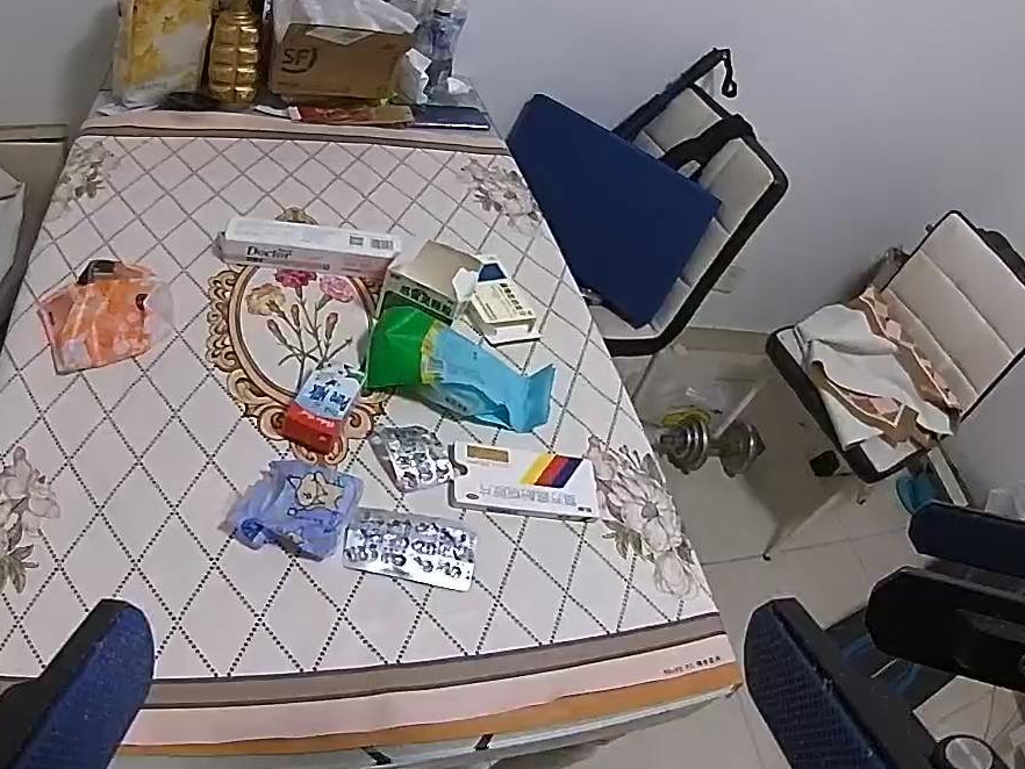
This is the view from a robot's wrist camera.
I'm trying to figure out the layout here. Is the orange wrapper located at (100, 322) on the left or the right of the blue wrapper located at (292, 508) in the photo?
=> left
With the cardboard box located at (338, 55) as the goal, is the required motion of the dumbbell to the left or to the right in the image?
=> left
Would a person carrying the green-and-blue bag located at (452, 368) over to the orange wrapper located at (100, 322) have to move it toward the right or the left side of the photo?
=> left
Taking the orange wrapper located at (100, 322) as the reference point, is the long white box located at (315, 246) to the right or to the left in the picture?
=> right
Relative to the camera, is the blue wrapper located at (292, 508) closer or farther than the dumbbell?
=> closer
